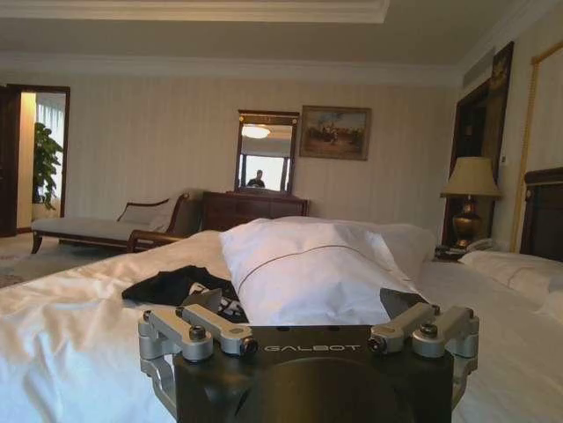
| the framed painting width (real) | 0.77 m |
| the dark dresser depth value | 3.79 m |
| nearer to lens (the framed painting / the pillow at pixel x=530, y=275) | the pillow |
